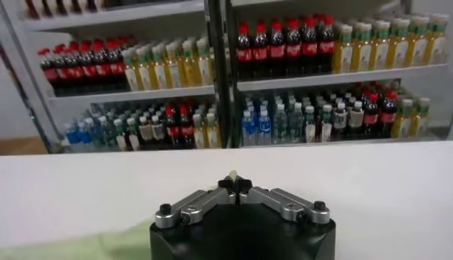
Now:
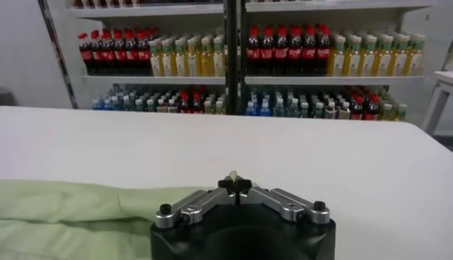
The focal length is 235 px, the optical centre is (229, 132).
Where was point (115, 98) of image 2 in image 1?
[90, 120]
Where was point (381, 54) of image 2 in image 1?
[396, 41]
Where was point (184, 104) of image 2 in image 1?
[170, 121]
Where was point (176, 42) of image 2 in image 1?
[153, 49]
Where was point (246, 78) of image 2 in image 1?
[239, 84]
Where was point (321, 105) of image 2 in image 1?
[329, 108]
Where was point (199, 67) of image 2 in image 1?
[183, 76]
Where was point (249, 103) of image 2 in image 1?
[245, 112]
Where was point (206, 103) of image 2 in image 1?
[195, 117]
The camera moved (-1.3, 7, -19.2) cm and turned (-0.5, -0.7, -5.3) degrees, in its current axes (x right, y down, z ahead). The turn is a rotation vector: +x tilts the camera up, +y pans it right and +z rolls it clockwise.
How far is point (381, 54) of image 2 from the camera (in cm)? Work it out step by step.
Same point in image 1: (396, 41)
Lens distortion: small
Corrected for the turn = (396, 41) rotated by (0.5, 0.7, 5.3) degrees = (409, 54)
Disparity in x = 409 − 381 = 28 px
Pixels from centre = 409 − 229 = 180 px
Depth = (focal length × move right − pixels from centre × move ahead) ÷ disparity = (235 × (-1.3) − 180 × (-19.2)) ÷ 28 = (-305.5 − (-3456)) ÷ 28 = 3150.5 ÷ 28 = 112.5 cm
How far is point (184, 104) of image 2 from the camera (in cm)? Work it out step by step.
Same point in image 1: (170, 121)
Lens distortion: small
Corrected for the turn = (170, 121) rotated by (0.5, 0.7, 5.3) degrees = (174, 114)
Disparity in x = 174 − 184 = -10 px
Pixels from centre = 174 − 229 = -55 px
Depth = (focal length × move right − pixels from centre × move ahead) ÷ disparity = (235 × (-1.3) − (-55) × (-19.2)) ÷ (-10) = (-305.5 − 1056) ÷ (-10) = -1361.5 ÷ (-10) = 136.2 cm
